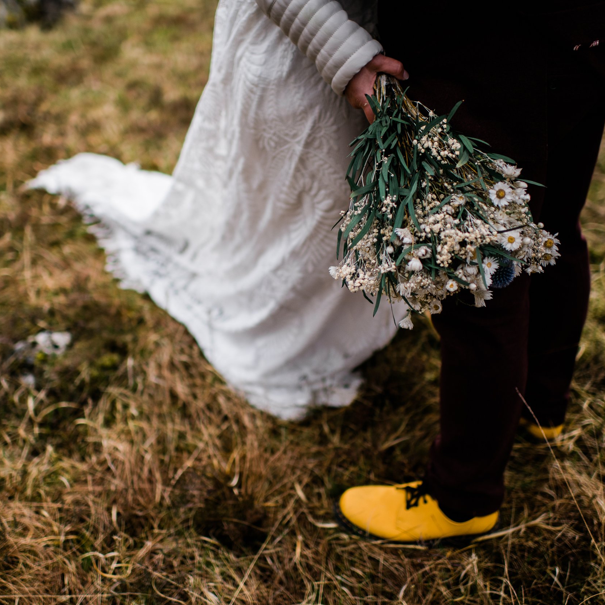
Q1. Find the true width of the yellow leather shoe at (x=405, y=517). (in centimeters)
A1. 11.4 centimeters.

Q2. How long is the yellow leather shoe at (x=405, y=517) at its longest point? (in centimeters)
A2. 29.2 centimeters.

Q3. Report the longest visible dimension of the shoe sole at (x=422, y=543). (in centimeters)
A3. 30.7 centimeters.

Q4. Checking: how far is the shoe sole at (x=422, y=543) from my camera right now? (in centimeters)
A4. 99.8 centimeters.

Q5. What's the distance from my viewpoint to the yellow leather shoe at (x=405, y=517)? (in centimeters)
A5. 99.8 centimeters.

